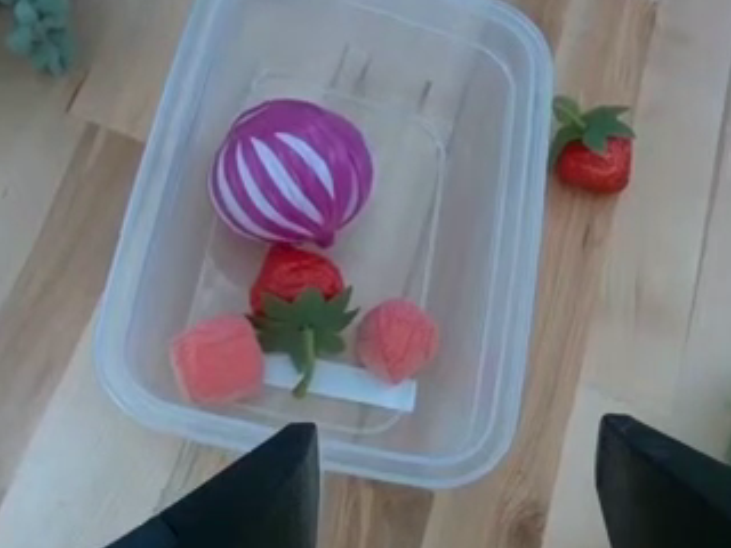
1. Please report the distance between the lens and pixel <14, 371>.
237 mm
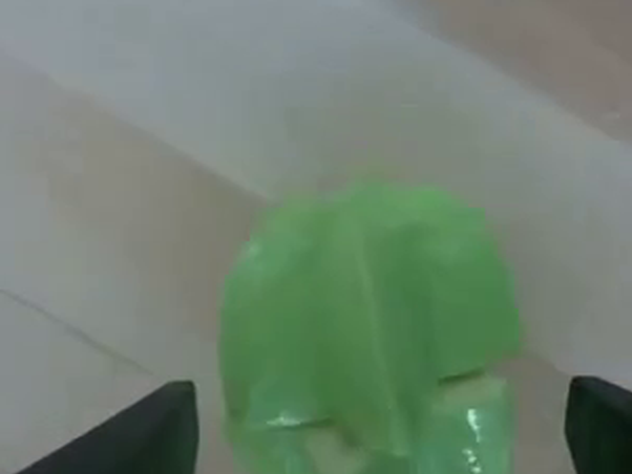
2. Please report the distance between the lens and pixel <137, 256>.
140 mm
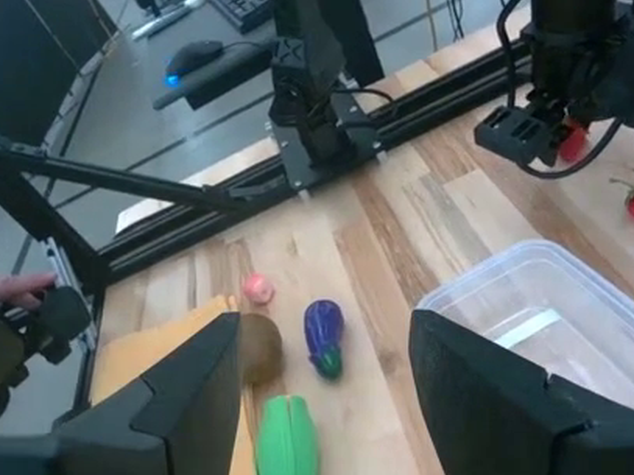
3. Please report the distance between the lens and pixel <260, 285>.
534 mm
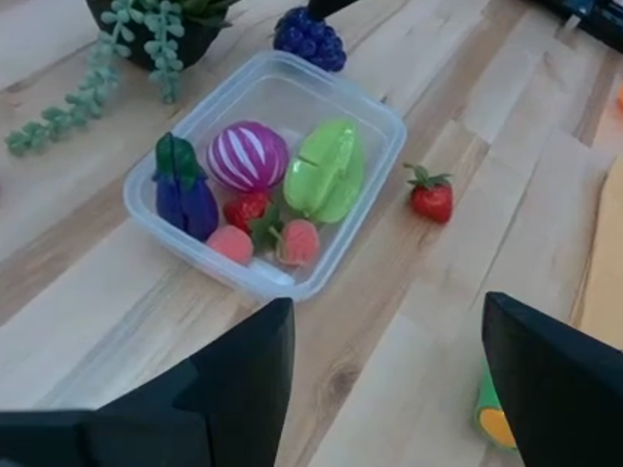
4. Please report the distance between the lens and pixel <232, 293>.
300 mm
